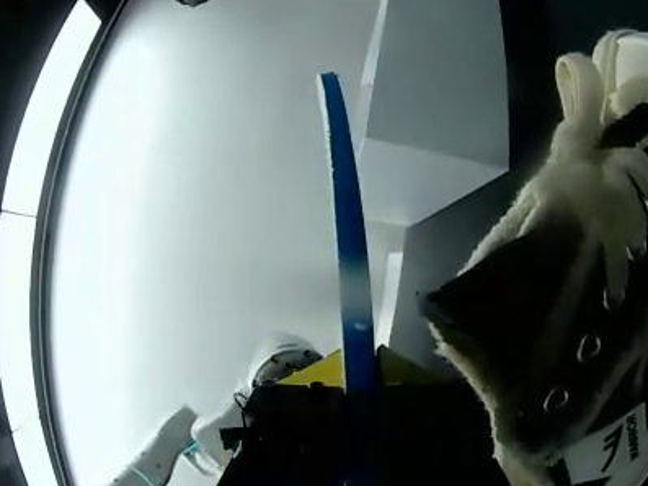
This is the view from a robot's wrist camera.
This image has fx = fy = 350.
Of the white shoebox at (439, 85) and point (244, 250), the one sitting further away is point (244, 250).
